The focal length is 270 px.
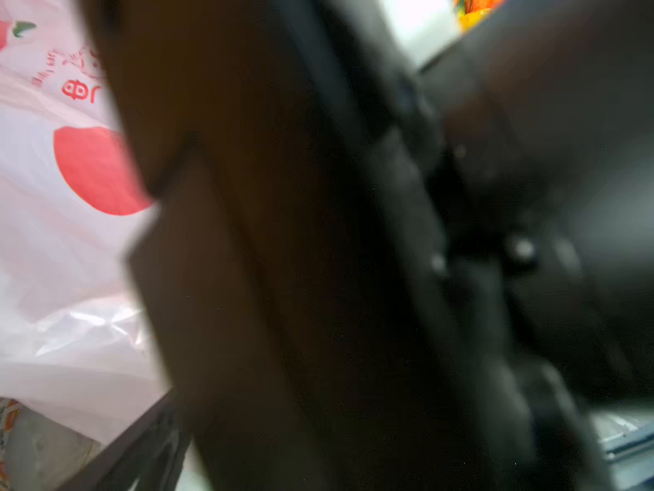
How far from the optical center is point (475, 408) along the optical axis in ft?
0.125

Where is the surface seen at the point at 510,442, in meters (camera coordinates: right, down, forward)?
(0.025, 0.025, 0.039)

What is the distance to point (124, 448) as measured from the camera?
0.061 metres

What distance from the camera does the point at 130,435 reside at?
6.4 cm

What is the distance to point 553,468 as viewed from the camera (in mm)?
40

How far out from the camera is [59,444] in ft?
0.665

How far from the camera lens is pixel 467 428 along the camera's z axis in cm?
3.8

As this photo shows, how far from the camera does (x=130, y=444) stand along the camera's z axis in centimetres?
6.3

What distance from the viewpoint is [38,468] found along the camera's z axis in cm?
19.9

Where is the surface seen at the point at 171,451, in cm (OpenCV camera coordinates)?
(-4.2, 5.1, 7.3)

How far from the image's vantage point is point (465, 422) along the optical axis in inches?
1.51

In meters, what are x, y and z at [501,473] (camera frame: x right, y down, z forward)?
(0.024, 0.029, 0.038)
